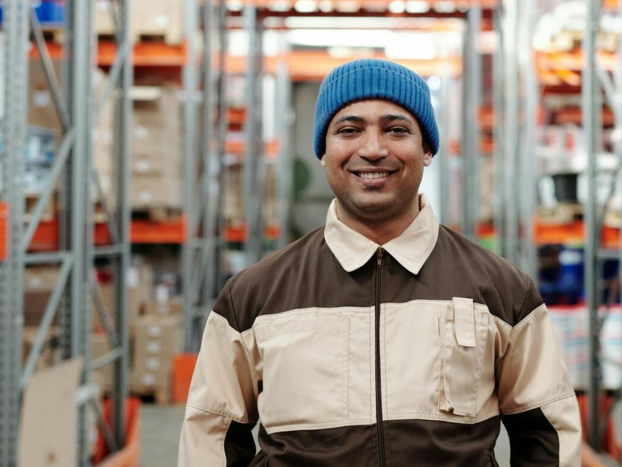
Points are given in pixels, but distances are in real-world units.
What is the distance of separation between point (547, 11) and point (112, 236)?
4.74 metres

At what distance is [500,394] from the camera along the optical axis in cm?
170

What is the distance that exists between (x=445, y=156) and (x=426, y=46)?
3121 mm

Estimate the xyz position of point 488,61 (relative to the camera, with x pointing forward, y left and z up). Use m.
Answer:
(12.02, -3.02, 2.92)

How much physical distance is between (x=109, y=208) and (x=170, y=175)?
1726 mm

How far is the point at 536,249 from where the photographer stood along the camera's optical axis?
6433 mm

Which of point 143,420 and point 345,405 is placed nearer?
point 345,405

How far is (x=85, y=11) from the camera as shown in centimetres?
396

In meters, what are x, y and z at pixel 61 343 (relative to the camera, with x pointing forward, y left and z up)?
(3.99, 1.38, -0.61)

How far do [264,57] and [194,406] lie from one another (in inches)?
422

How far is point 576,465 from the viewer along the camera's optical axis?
1592mm

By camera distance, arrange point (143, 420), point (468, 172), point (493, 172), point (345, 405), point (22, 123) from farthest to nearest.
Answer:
1. point (493, 172)
2. point (468, 172)
3. point (143, 420)
4. point (22, 123)
5. point (345, 405)

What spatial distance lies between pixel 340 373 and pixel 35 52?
399cm

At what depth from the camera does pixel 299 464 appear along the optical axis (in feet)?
5.18

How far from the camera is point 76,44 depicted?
12.8 feet

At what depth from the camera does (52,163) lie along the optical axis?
3.95 metres

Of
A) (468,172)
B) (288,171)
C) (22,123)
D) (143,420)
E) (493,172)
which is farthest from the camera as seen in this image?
(288,171)

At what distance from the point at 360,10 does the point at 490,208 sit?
392 centimetres

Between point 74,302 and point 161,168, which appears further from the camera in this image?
point 161,168

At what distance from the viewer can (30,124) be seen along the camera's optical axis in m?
4.27

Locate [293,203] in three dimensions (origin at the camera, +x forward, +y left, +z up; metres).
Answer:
(14.59, 0.35, 0.61)

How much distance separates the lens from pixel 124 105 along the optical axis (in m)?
4.82

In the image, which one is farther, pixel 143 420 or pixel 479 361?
pixel 143 420
